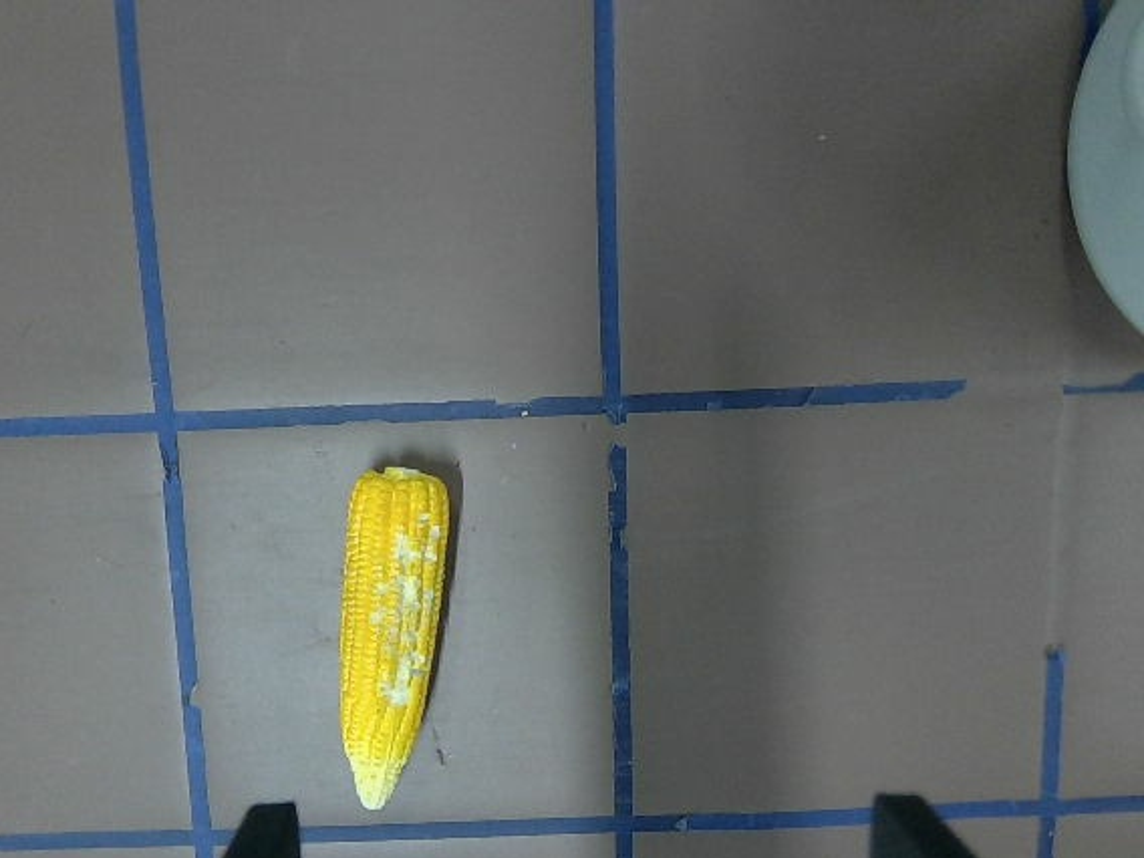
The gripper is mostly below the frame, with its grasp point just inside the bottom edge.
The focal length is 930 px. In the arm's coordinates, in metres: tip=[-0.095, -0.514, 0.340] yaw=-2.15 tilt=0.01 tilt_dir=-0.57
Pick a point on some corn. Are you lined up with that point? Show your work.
Corn: at (393, 635)
Going straight down, the gripper lands at: (533, 526)
Error right in the image ≈ -0.072 m
Error up in the image ≈ -0.048 m
Image right, in the arm's axes = (cos(yaw), sin(yaw)) = (cos(-2.15), sin(-2.15)) = (-0.547, -0.837)
Image up, in the arm's axes = (-sin(yaw), cos(yaw)) = (0.837, -0.547)
Move = error right · image right + error up · image up = -0.072 · (-0.547, -0.837) + (-0.048) · (0.837, -0.547) = (-0.001, 0.087) m
Goal = tip + move = (-0.095, -0.514) + (-0.001, 0.087) = (-0.096, -0.427) m
Length of the move = √((-0.001)² + 0.087²) = 0.087 m
Lined up (within 0.02 m)? 0.087 ≥ 0.02, so no
